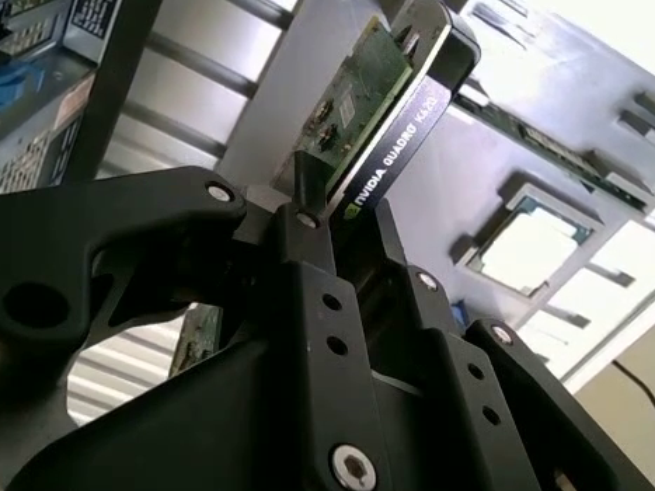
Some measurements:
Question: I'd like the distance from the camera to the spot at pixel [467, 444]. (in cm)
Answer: 7.7 centimetres

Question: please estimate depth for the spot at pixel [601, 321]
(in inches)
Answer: 14.5 inches

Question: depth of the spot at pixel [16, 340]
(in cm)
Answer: 6.2 centimetres

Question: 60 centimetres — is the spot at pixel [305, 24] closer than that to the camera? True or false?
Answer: true

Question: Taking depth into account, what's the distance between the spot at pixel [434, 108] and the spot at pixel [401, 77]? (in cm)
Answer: 1.0 centimetres

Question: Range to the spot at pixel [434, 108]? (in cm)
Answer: 12.6 centimetres

